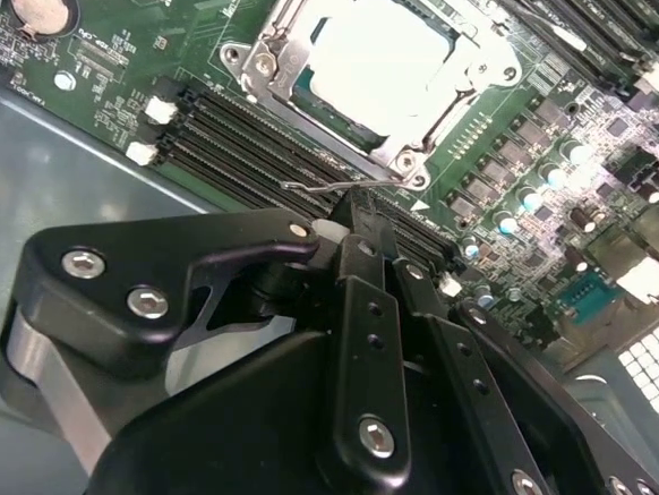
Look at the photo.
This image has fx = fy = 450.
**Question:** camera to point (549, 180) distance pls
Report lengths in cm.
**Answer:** About 19.0 cm from the camera.

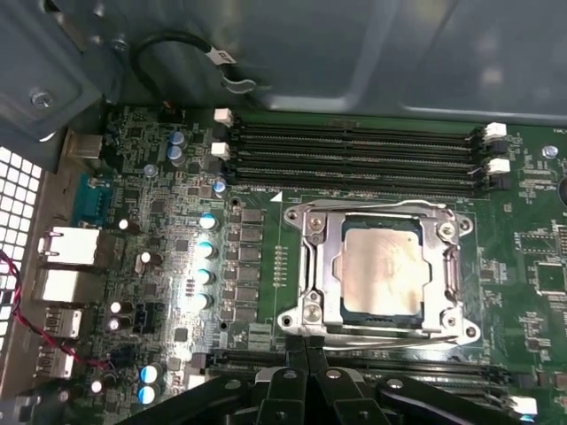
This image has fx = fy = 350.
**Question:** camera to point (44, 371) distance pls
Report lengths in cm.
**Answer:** About 16.1 cm from the camera.

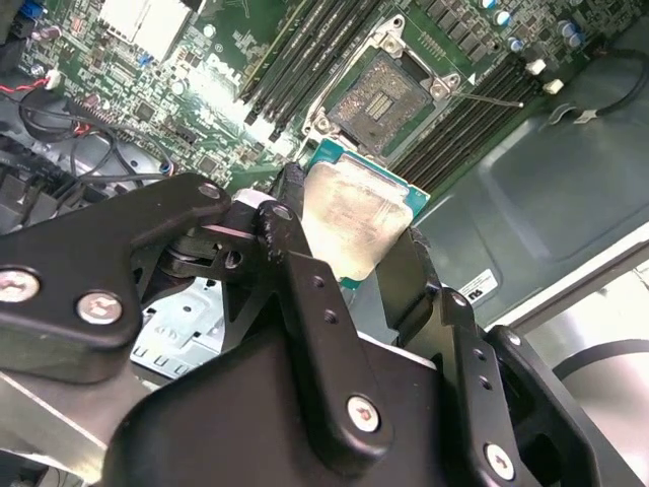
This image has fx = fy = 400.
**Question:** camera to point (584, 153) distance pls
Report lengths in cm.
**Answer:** About 24.0 cm from the camera.

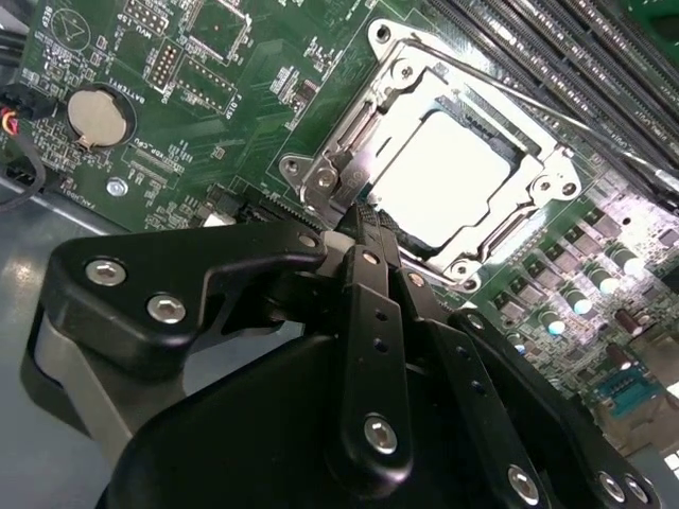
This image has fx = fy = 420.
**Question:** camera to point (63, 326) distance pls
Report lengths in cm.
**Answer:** About 6.7 cm from the camera.

